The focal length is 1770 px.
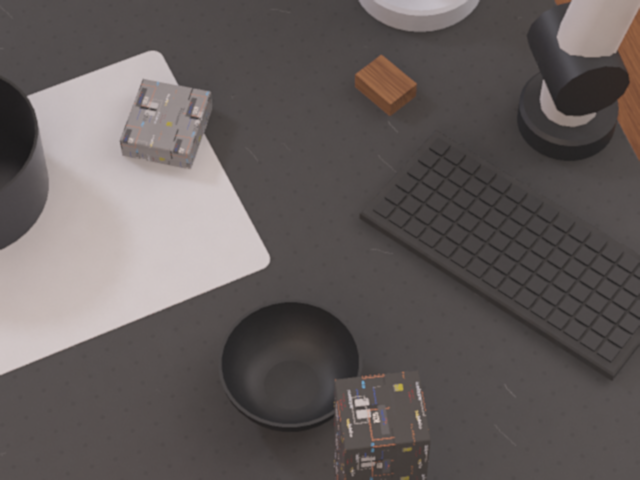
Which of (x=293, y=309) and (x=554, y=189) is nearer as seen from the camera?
(x=293, y=309)

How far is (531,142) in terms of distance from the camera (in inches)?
71.58

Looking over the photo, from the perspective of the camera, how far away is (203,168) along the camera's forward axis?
5.960 feet

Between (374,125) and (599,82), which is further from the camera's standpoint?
(374,125)

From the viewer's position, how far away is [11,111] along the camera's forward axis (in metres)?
1.801

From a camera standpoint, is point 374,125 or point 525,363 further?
point 374,125

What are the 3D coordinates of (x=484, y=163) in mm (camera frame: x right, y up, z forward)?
(167, 78, 1802)

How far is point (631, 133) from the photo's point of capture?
292.9 cm

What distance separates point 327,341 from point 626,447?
0.975 feet

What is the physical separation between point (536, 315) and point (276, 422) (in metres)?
0.274

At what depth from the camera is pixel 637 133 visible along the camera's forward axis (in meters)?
2.929

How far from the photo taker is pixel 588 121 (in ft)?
5.915

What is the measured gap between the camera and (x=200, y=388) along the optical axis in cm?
168.4

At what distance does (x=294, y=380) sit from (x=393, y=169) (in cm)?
26.4

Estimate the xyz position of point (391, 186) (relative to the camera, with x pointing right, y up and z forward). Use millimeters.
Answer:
(72, 54, 1788)

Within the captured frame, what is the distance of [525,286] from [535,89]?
0.226 metres

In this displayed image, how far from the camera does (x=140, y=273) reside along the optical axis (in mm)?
1751
